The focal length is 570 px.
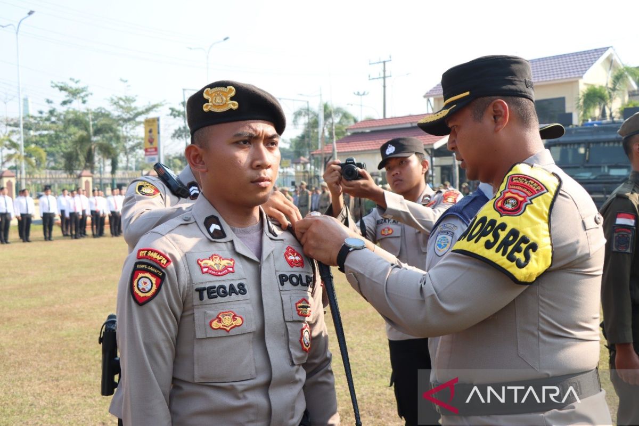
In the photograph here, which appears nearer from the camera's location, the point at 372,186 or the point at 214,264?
the point at 214,264

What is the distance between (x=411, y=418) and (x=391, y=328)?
60cm

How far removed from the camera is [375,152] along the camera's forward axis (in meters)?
29.3

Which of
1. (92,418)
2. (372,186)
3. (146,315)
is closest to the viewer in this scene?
(146,315)

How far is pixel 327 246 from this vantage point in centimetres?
216

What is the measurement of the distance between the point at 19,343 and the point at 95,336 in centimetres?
83

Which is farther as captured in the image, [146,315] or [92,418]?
[92,418]

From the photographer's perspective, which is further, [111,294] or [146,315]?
[111,294]

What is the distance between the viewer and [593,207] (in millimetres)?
1940

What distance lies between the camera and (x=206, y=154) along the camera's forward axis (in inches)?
85.7

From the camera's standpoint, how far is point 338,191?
3.20 m

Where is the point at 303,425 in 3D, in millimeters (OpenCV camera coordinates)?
(-62, 810, 2168)

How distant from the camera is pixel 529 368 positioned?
1827 millimetres

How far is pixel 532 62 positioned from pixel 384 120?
883 centimetres

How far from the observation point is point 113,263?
1408 centimetres

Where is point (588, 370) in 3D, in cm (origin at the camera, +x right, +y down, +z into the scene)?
(89, 52, 188)

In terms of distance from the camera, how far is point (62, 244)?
19781mm

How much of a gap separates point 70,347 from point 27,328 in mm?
1371

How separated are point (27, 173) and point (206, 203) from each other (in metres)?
45.6

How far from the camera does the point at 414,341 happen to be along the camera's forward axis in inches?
149

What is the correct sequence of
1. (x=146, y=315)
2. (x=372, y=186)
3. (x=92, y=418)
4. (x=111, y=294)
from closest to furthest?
(x=146, y=315) → (x=372, y=186) → (x=92, y=418) → (x=111, y=294)

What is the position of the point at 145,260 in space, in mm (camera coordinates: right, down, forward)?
(-577, 158, 1888)

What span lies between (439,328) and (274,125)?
1.01 metres
